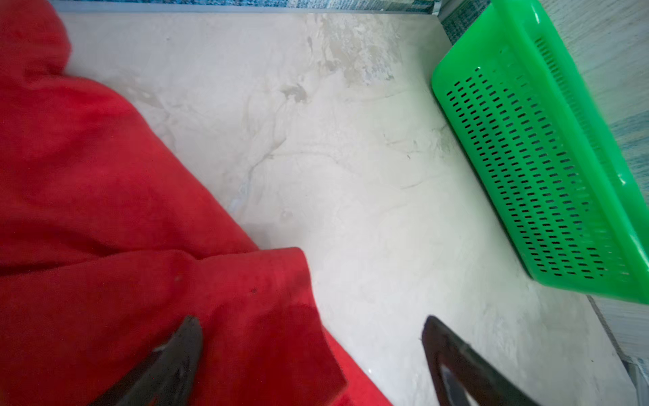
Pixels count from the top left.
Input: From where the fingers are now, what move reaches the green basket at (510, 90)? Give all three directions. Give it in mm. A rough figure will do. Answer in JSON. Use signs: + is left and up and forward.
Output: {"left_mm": -199, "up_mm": 75, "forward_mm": 180}
